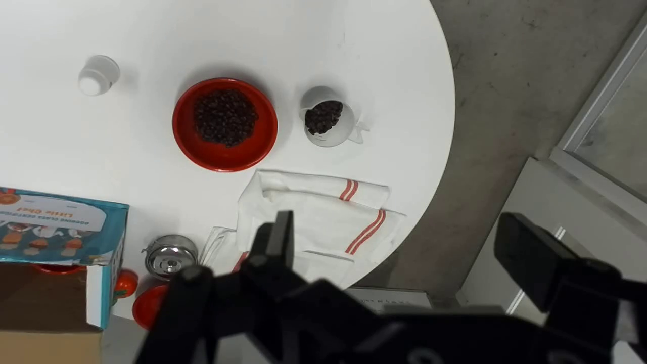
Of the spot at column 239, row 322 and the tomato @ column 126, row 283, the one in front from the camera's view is the spot at column 239, row 322.
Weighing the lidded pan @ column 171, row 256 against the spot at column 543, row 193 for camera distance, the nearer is the lidded pan @ column 171, row 256.
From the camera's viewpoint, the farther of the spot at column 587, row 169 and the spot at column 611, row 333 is the spot at column 587, row 169.
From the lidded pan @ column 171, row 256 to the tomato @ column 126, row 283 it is 0.11 metres.
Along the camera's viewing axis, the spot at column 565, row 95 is 1.38 metres out.
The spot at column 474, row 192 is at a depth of 1.56 metres.
